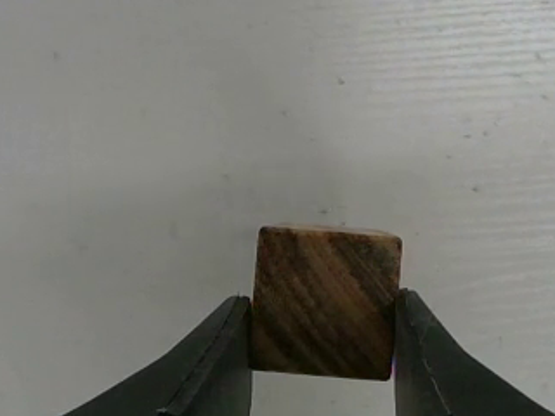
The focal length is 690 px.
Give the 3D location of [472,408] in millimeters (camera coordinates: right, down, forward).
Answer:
(24, 25, 81)

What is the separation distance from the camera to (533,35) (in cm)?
20.9

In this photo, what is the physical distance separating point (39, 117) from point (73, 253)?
0.048 meters

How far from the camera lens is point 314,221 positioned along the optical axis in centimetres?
22.8

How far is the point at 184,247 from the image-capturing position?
0.775ft

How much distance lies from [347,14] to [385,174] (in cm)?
5.2

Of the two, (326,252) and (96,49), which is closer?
(326,252)

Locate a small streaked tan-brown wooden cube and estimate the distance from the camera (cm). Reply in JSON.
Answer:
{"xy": [326, 300], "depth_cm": 13.4}

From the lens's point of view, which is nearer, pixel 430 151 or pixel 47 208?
pixel 430 151

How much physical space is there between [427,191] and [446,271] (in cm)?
2.7

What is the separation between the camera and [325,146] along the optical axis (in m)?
0.224

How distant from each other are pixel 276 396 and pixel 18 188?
114 mm

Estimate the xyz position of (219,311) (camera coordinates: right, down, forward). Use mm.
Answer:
(-11, 20, 133)

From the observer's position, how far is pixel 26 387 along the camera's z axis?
252mm

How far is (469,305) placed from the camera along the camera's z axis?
22.2cm

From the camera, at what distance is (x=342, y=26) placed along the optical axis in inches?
8.61

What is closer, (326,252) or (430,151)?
(326,252)

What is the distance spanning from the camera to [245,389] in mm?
133
